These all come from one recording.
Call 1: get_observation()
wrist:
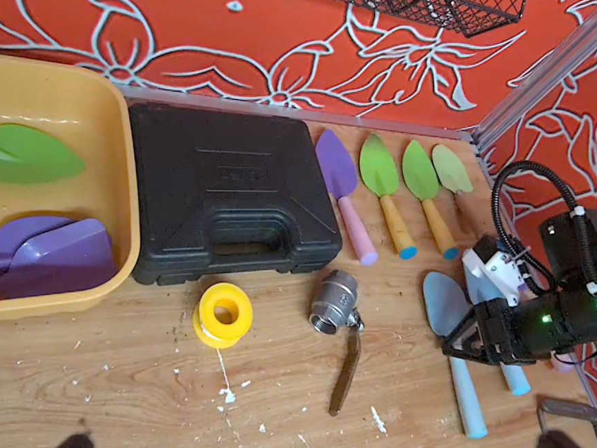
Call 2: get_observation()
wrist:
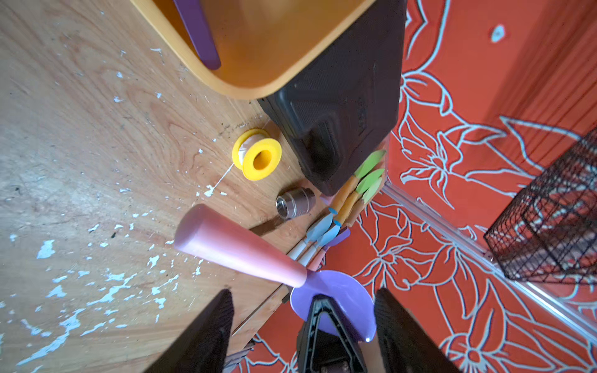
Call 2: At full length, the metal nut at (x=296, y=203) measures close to 70mm.
